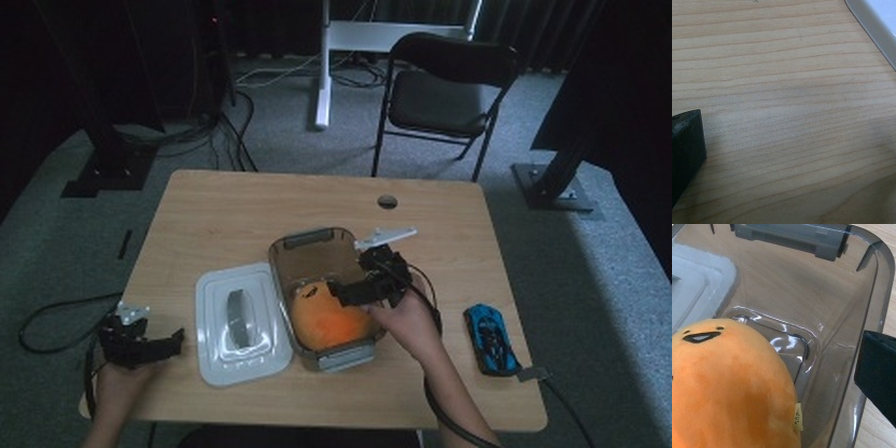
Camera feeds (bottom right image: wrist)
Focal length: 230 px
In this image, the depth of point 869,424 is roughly 24.1 centimetres.
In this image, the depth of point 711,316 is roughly 28.5 centimetres.
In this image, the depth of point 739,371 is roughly 14.5 centimetres.
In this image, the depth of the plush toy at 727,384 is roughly 13.5 centimetres.
